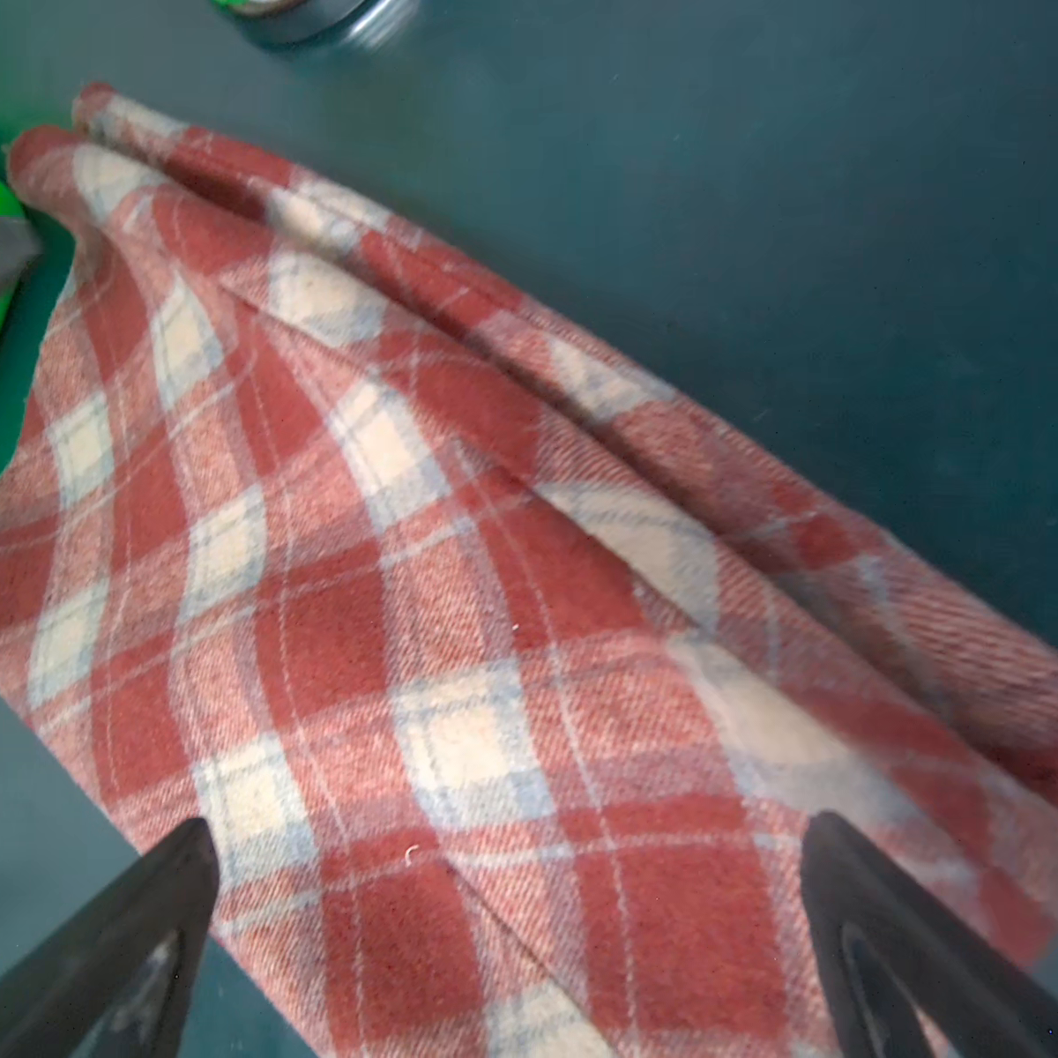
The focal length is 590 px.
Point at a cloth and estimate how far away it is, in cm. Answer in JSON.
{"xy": [413, 548], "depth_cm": 18.4}
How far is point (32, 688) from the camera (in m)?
0.271
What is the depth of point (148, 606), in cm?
24.9
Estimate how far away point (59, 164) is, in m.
0.277
